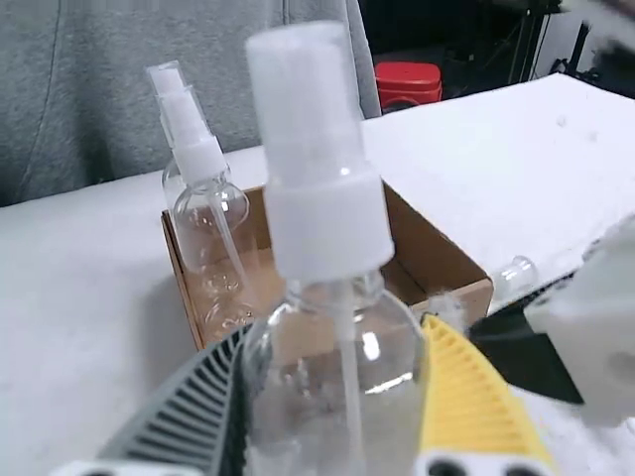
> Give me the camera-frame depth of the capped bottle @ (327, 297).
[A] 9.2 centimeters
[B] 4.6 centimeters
[A]
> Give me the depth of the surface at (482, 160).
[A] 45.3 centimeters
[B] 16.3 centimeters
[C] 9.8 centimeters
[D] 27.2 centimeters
[A]
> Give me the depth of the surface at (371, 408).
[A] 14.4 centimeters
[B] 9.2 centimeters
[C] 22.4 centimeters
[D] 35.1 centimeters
[B]
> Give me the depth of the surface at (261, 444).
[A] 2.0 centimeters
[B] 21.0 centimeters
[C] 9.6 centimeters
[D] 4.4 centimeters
[C]
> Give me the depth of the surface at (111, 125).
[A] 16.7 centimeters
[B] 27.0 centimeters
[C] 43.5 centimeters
[C]
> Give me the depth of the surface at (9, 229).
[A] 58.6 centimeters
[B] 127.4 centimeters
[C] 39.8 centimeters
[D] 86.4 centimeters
[C]
